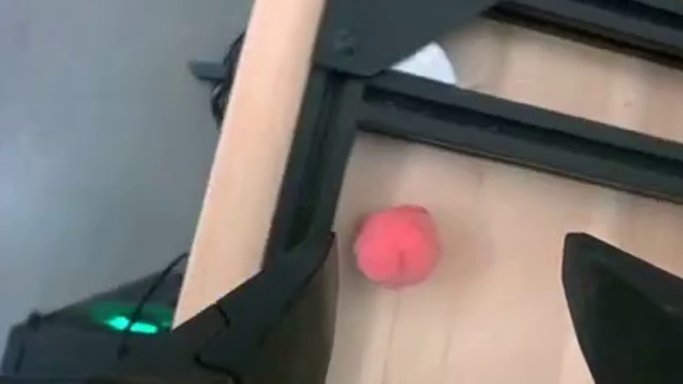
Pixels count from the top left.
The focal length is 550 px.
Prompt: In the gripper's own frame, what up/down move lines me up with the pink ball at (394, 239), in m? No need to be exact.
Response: 0.03 m down

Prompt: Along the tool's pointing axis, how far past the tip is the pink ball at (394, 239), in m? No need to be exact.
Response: Approx. 0.07 m

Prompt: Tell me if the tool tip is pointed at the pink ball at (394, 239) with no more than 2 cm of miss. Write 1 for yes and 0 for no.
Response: 0

